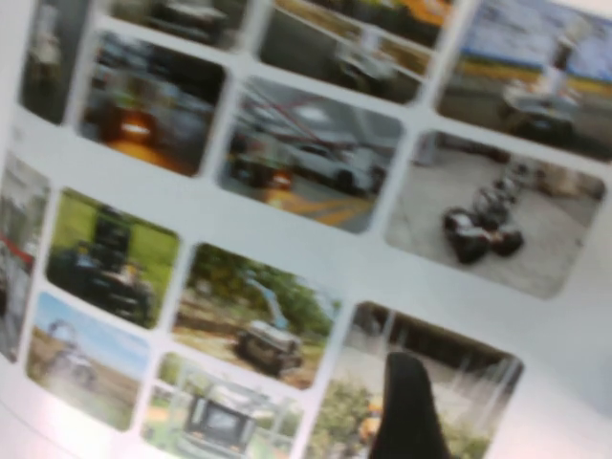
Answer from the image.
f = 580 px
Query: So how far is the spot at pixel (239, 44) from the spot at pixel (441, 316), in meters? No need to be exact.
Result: 0.08 meters
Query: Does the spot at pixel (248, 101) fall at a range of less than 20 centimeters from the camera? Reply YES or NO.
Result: YES
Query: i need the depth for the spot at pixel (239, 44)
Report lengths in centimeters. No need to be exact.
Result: 14 centimeters
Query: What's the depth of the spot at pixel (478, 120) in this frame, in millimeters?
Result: 125 millimeters
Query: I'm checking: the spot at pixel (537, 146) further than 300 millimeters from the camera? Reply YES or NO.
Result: NO
